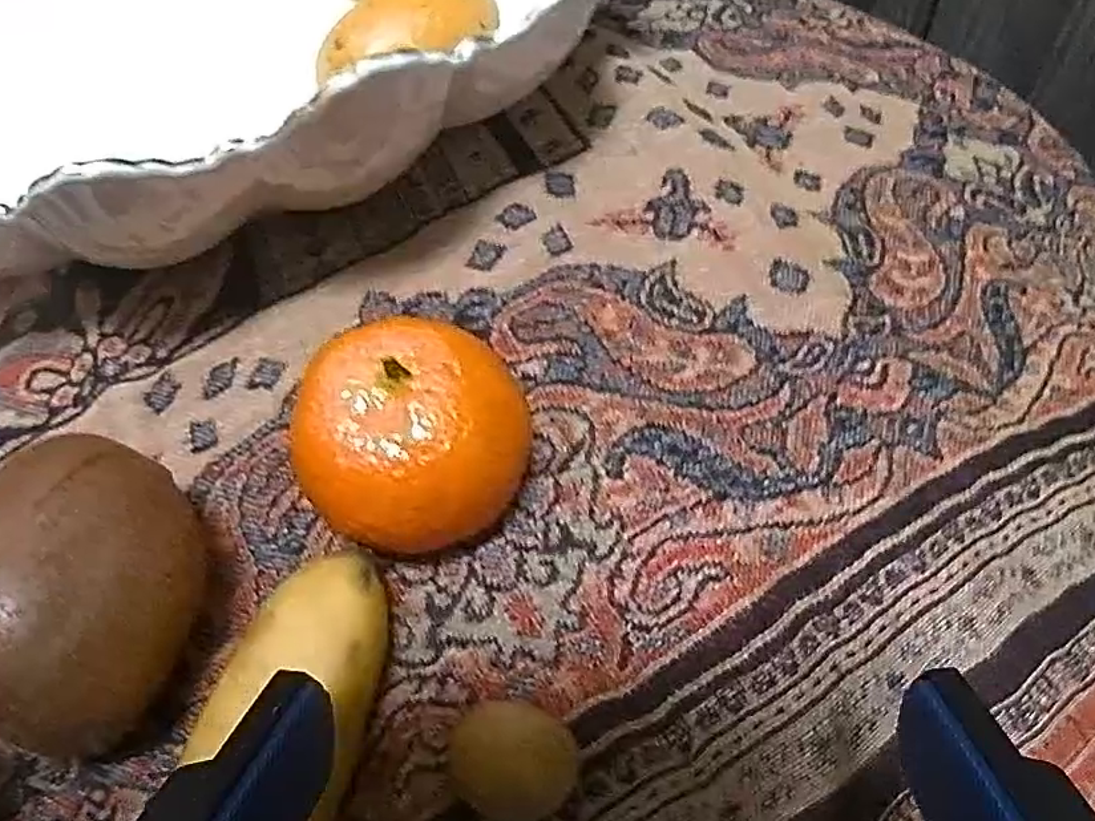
If someone wrote a minus sign in front of their answer for the length of the small yellow-green fruit at (513, 761) minus the length of the mandarin at (411, 432), did they err? Answer: no
Which would more easily pass through a narrow gap, the small yellow-green fruit at (513, 761) or the mandarin at (411, 432)? Answer: the small yellow-green fruit
Rotating the picture 90 degrees counterclockwise, which would sit farther left, the small yellow-green fruit at (513, 761) or the mandarin at (411, 432)? Answer: the mandarin
